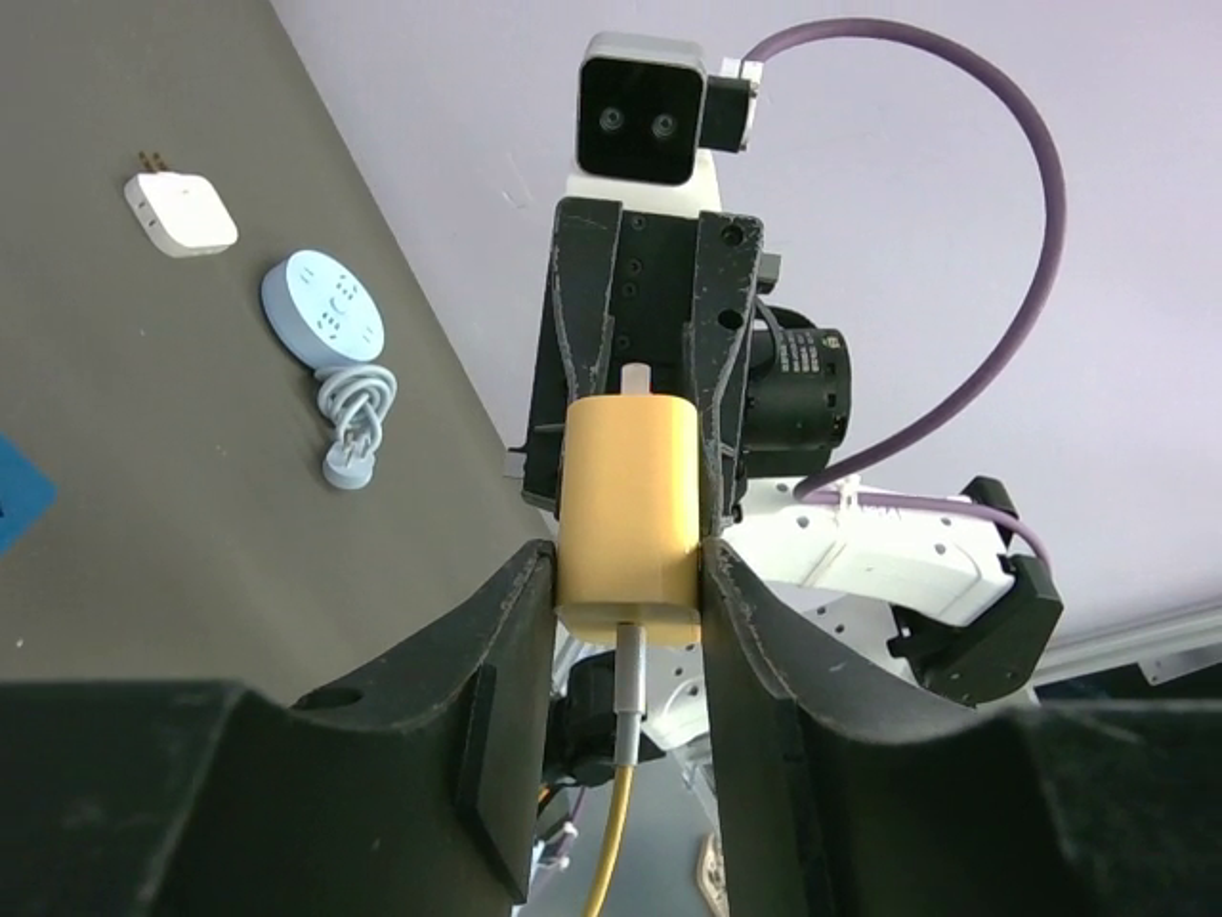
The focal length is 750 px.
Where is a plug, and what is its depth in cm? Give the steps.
Position in the image: (180, 211)
Opposite edges: (158, 173), (204, 252)
Apparent size = sqrt((204 - 158)^2 + (252 - 173)^2) = 91 px
True size: about 6.0 cm
Distance = focal length * true size / apparent size = 750 * 6.0 / 91 = 49.5 cm
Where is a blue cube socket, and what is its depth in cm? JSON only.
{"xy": [27, 495], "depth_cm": 29.3}
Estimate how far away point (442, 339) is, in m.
0.794
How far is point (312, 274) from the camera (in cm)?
59.3
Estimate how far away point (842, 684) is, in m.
0.077
